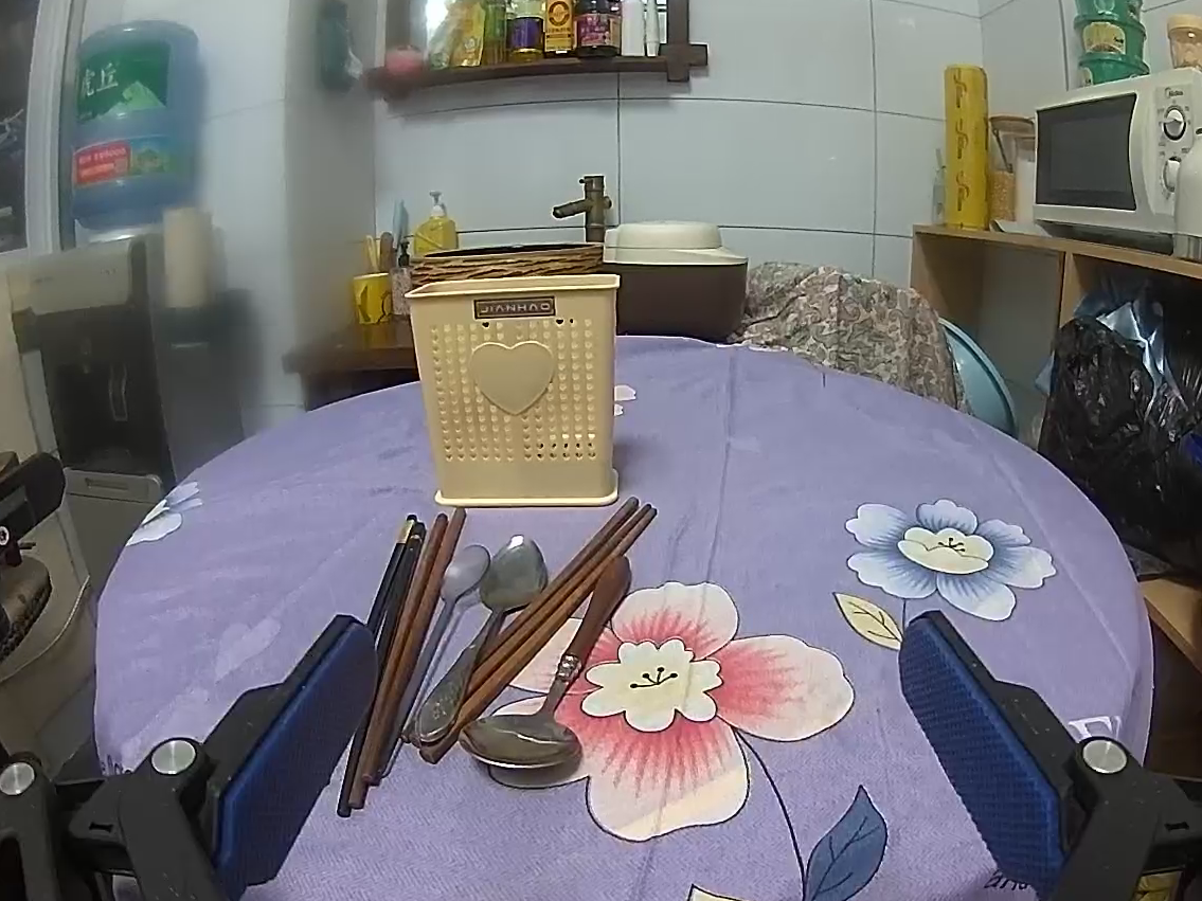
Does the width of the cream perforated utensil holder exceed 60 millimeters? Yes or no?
Yes.
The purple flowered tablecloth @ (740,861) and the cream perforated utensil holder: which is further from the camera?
The cream perforated utensil holder.
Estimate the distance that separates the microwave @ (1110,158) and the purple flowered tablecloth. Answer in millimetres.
1056 millimeters.
